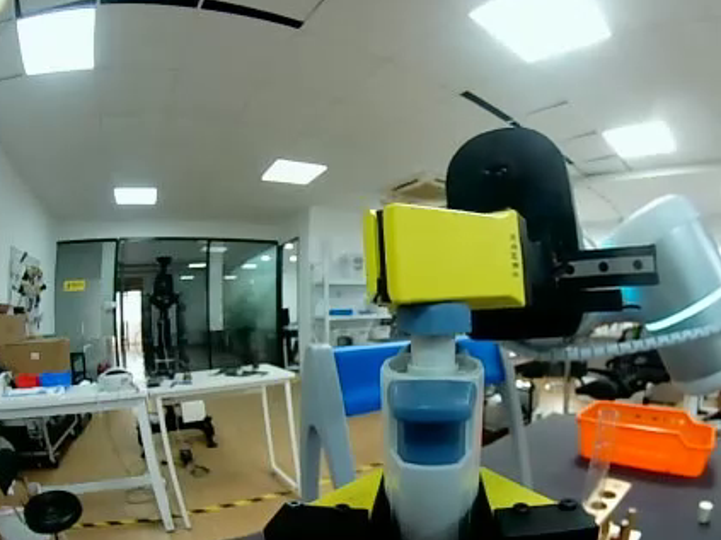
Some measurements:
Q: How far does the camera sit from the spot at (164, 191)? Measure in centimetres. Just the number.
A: 420.8
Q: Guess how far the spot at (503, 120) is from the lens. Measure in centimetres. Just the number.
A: 267.9
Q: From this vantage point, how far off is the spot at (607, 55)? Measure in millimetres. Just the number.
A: 1580
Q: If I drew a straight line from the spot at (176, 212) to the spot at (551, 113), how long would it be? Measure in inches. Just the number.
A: 200.5
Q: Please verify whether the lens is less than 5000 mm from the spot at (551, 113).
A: yes
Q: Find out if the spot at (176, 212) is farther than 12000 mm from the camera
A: no
